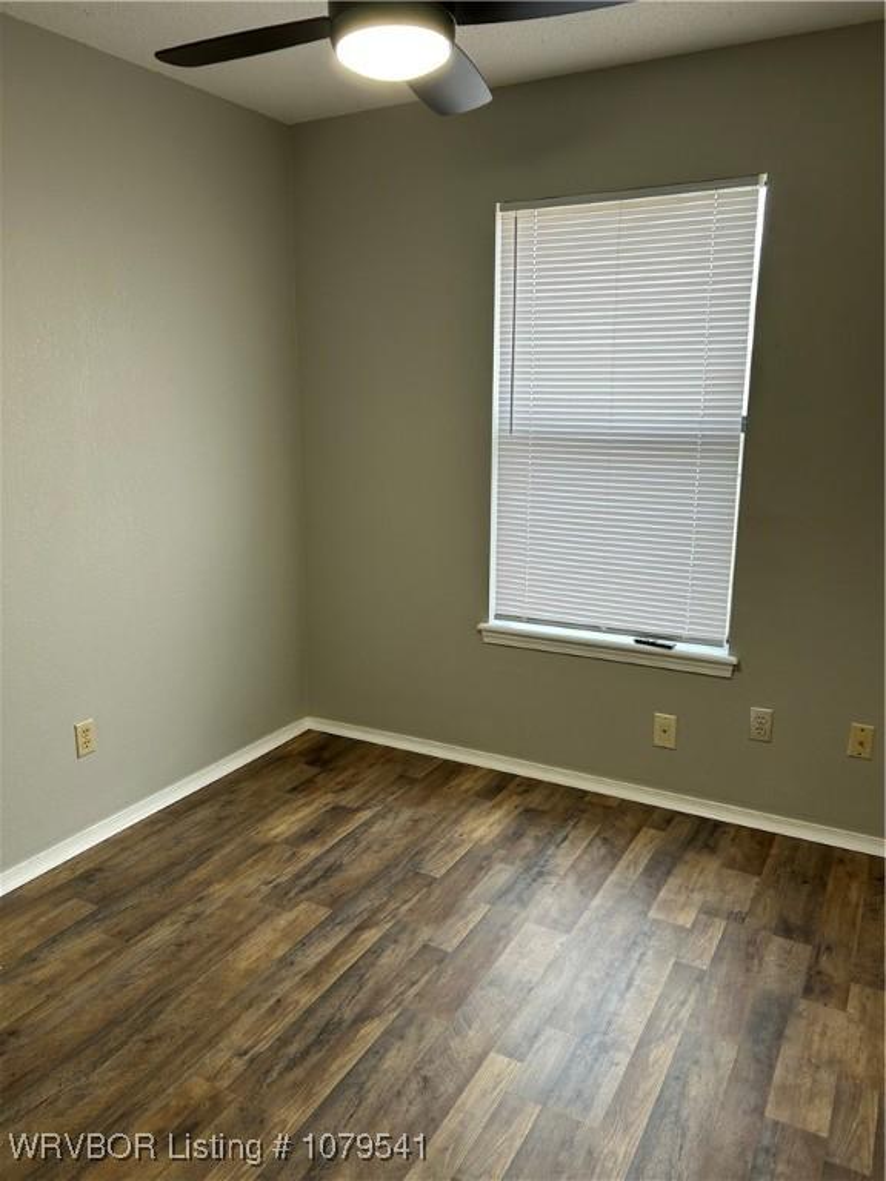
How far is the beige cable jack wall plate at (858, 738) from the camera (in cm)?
289.7
